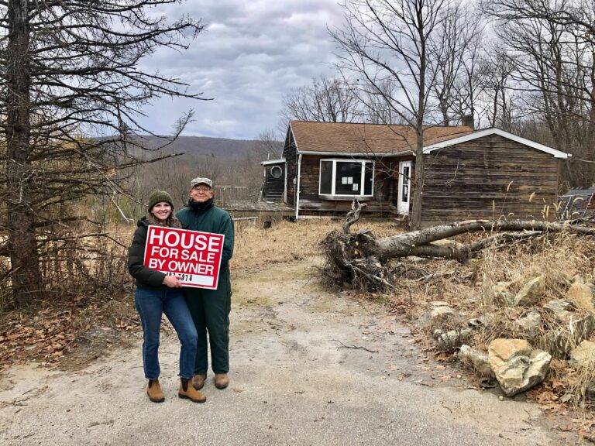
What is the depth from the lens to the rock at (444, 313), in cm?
541.0
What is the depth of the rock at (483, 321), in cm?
491.4
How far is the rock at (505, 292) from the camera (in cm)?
532.0
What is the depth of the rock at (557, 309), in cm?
473.8
